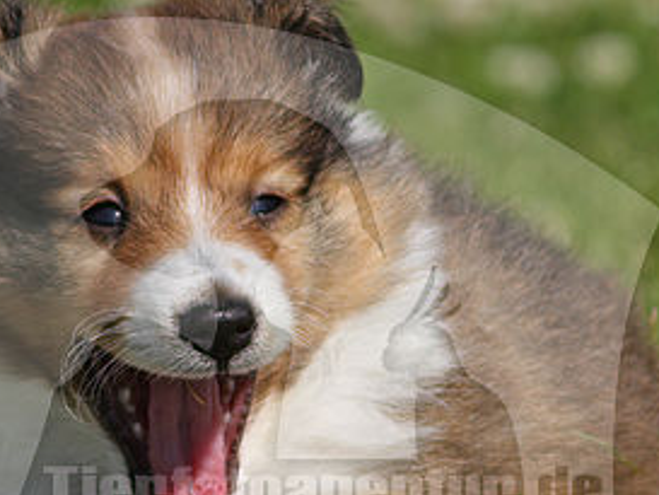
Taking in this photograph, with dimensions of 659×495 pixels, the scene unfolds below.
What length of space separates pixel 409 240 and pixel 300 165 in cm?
29

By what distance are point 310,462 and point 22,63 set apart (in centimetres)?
84

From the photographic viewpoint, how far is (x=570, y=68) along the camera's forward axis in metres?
7.69

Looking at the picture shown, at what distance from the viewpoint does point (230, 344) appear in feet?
8.66

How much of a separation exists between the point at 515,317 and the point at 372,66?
0.54 metres

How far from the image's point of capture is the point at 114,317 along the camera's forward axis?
2695 mm

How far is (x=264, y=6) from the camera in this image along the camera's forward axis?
3031 mm

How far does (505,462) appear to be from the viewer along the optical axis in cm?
306

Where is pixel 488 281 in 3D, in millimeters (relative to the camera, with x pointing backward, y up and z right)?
(-3208, -63, 295)

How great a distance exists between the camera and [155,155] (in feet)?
8.96

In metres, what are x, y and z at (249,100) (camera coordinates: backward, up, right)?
(-2.82, 0.24, -0.13)

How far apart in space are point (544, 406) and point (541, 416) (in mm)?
22

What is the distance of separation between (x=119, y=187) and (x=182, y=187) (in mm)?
101

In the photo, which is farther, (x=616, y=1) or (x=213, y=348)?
(x=616, y=1)

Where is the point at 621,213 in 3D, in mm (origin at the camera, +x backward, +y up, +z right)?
(-3800, 72, 635)

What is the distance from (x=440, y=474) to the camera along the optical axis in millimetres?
2974

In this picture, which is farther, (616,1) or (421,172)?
(616,1)

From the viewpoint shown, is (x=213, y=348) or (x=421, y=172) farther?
(x=421, y=172)

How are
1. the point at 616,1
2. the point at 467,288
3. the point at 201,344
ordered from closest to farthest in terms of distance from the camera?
1. the point at 201,344
2. the point at 467,288
3. the point at 616,1

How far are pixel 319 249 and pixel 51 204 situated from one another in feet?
1.49

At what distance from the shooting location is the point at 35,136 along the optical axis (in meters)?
2.84

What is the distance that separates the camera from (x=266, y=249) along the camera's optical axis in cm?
279

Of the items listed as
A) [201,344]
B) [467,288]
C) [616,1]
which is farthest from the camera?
[616,1]
